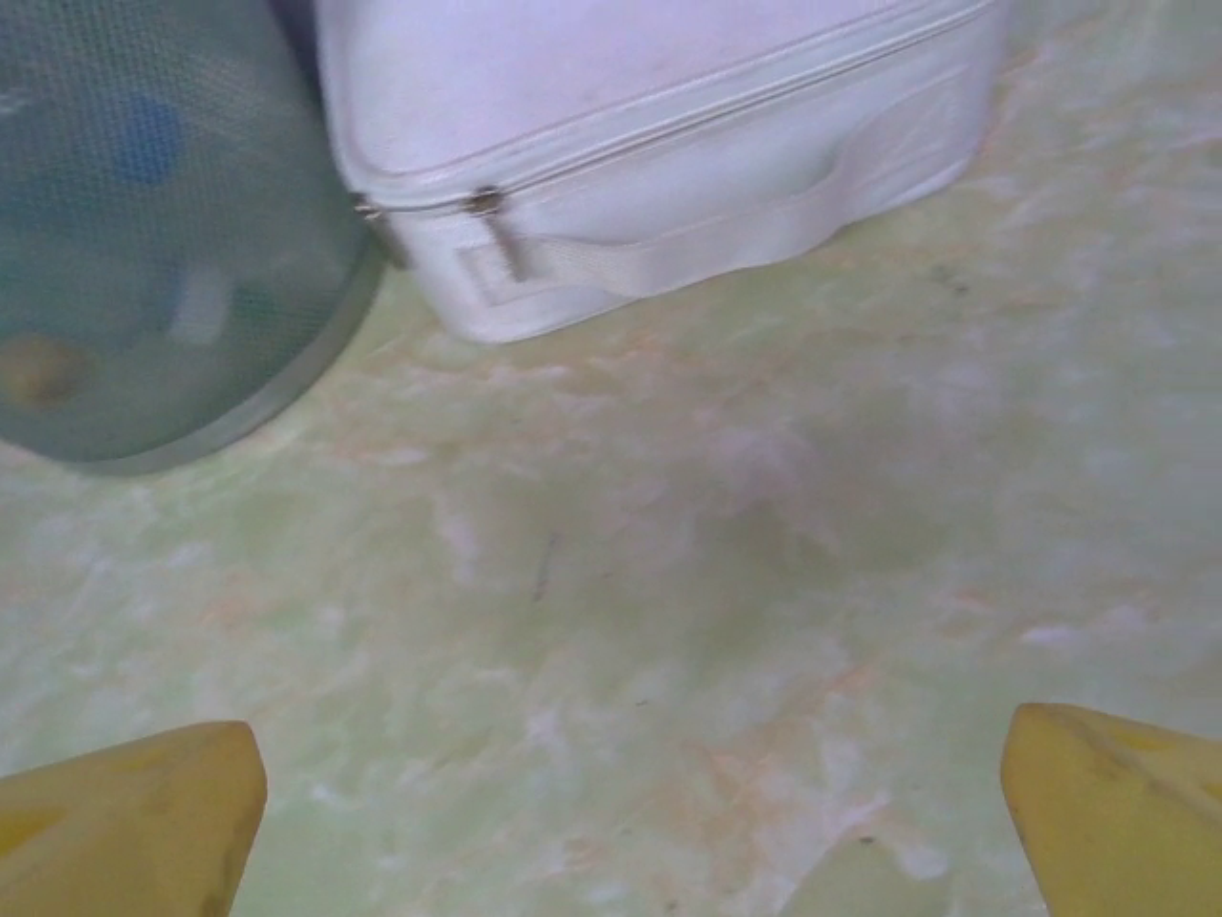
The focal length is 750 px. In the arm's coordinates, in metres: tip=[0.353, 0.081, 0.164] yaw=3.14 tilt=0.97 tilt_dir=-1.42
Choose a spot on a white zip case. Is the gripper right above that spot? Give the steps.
White zip case: at (569, 161)
Where the gripper would land: (747, 826)
Offset right in the picture ≈ -0.028 m
Offset up in the picture ≈ 0.191 m
Picture right, in the arm's axes = (cos(yaw), sin(yaw)) = (cos(3.14), sin(3.14)) = (-1.000, 0.002)
Picture up, in the arm's axes = (-sin(yaw), cos(yaw)) = (-0.002, -1.000)
Move = offset right × picture right + offset up × picture up = -0.028 × (-1.000, 0.002) + 0.191 × (-0.002, -1.000) = (0.028, -0.191) m
Target = tip + move = (0.353, 0.081) + (0.028, -0.191) = (0.381, -0.110) m
Length of the move = √(0.028² + (-0.191)²) = 0.193 m
Lined up (within 0.02 m)? 0.193 ≥ 0.02, so no
